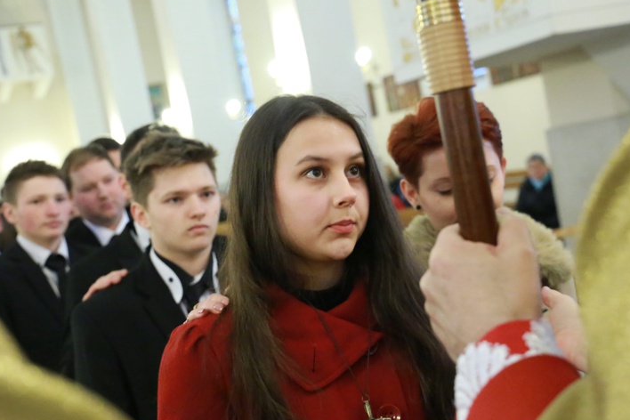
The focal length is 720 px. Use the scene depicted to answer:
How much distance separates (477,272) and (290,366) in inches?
32.1

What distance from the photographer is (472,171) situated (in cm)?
104

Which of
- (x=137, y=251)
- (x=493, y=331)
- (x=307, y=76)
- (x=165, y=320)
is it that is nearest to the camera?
(x=493, y=331)

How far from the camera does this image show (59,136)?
751 inches

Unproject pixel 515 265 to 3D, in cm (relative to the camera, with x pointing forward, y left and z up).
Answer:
(100, -28, -8)

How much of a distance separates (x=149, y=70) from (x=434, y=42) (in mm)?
20498

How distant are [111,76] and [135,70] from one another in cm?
47

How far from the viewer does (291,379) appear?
173cm

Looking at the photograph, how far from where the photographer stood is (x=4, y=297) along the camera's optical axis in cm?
421

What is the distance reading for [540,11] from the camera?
554cm

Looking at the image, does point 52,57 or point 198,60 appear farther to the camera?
point 52,57

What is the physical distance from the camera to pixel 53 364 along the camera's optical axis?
161 inches

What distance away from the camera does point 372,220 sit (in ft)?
6.67

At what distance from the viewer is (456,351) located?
3.47ft

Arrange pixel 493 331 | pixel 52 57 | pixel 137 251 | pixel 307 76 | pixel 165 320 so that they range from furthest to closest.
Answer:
pixel 52 57 → pixel 307 76 → pixel 137 251 → pixel 165 320 → pixel 493 331

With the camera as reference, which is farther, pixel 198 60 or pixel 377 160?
pixel 198 60

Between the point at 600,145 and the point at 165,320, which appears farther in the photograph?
the point at 600,145

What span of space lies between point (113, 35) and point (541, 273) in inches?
502

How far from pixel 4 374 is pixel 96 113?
17436 millimetres

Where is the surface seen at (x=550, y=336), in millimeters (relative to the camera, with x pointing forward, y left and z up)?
(961, -315, -170)

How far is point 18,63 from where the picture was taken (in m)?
17.8

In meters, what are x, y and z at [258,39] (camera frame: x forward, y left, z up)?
(14.44, 1.14, 3.44)

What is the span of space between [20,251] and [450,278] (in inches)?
160
